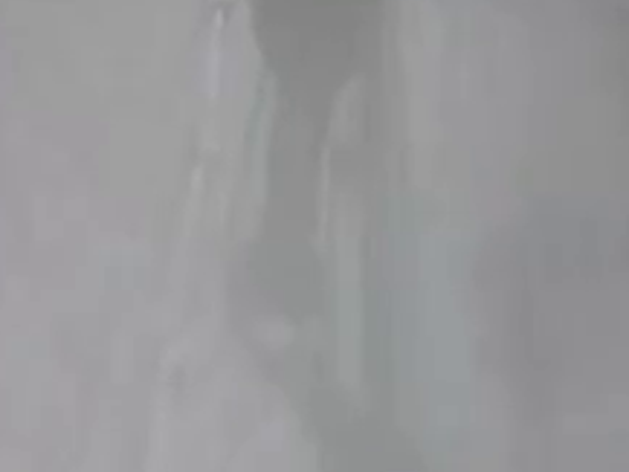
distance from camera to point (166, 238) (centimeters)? 41.8
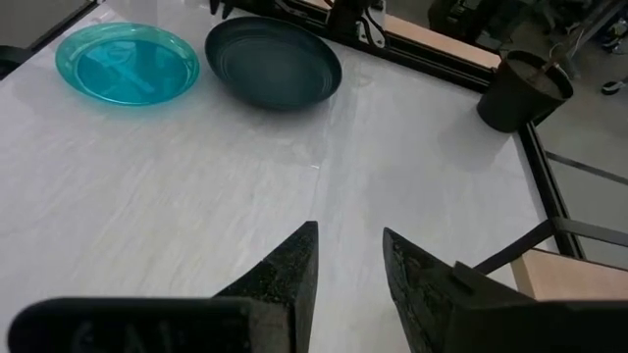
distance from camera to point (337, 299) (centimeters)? 31.5
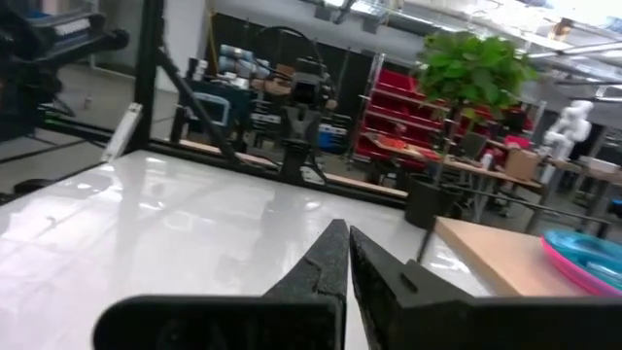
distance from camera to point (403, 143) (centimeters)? 334.4
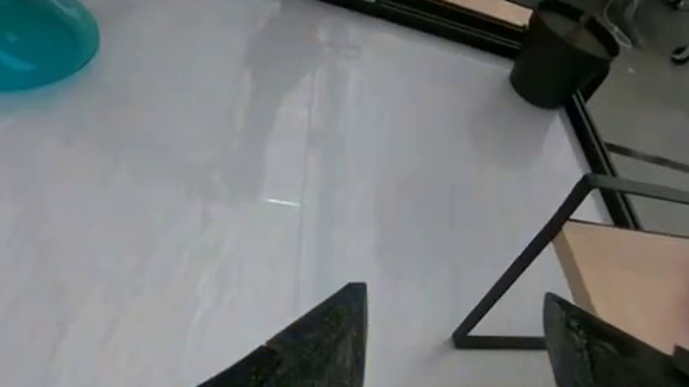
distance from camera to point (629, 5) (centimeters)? 339.3
